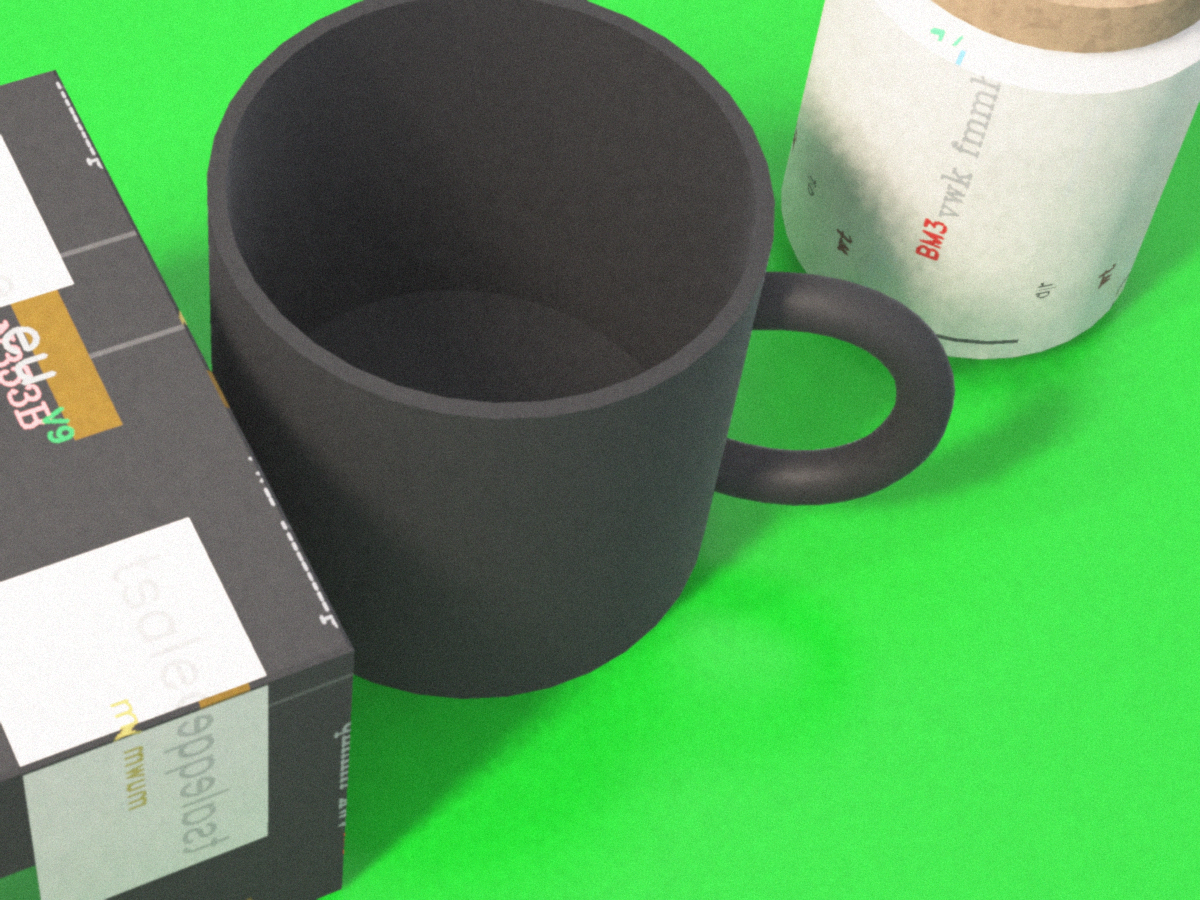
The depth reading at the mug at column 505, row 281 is 53.4 cm.
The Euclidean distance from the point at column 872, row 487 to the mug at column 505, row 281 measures 8.9 cm.
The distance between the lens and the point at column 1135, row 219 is 51.9 cm.
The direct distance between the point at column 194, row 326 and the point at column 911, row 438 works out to 14.4 cm.
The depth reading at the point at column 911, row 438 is 47.6 cm.
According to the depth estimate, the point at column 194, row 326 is 53.1 cm from the camera.
